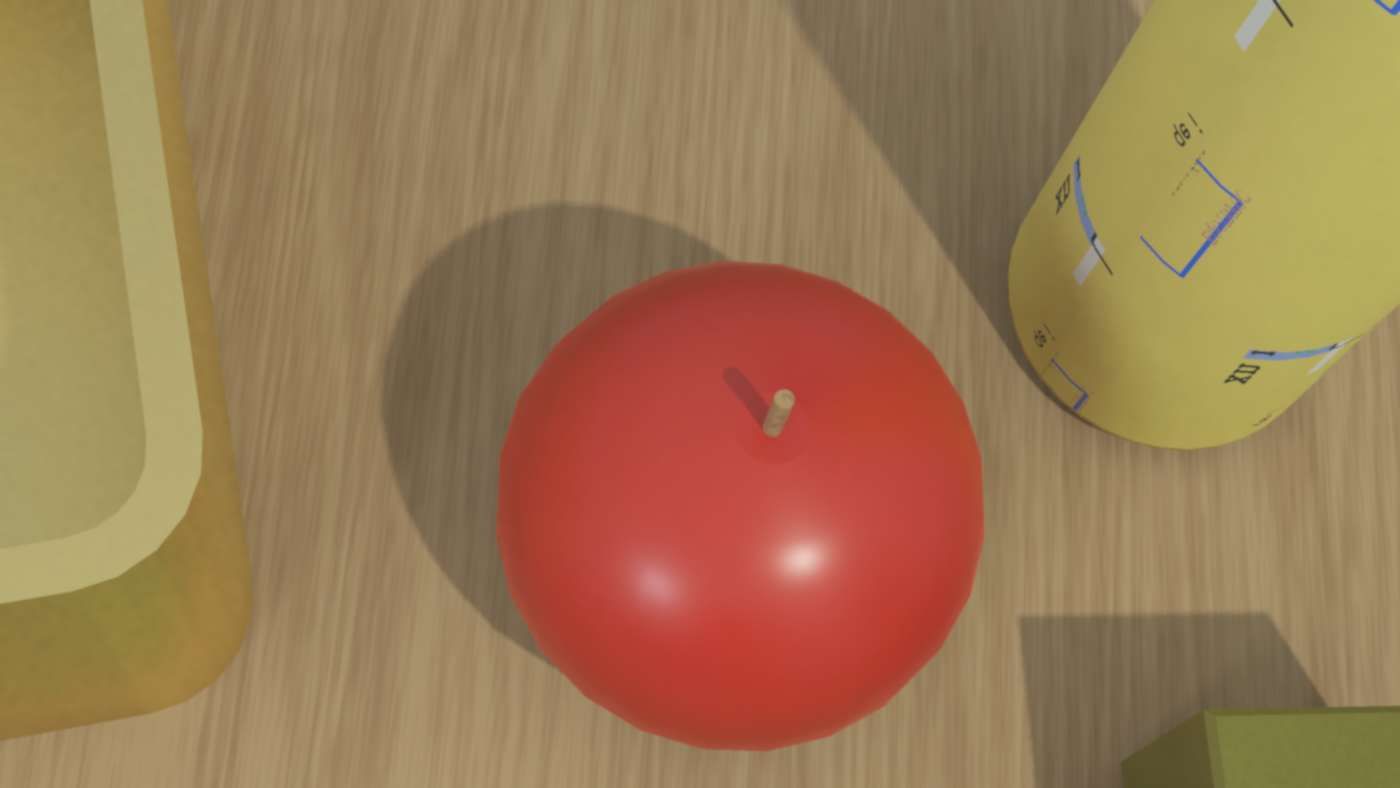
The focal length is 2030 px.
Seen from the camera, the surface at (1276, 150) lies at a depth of 24.6 cm.
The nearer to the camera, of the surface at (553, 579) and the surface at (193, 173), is the surface at (553, 579).
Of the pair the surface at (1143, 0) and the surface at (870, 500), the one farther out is the surface at (1143, 0).
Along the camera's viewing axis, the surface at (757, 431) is 25.7 cm out.
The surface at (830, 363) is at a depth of 26.3 cm.
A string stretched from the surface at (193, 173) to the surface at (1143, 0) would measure 16.8 cm.
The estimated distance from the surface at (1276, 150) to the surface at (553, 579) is 10.6 cm.
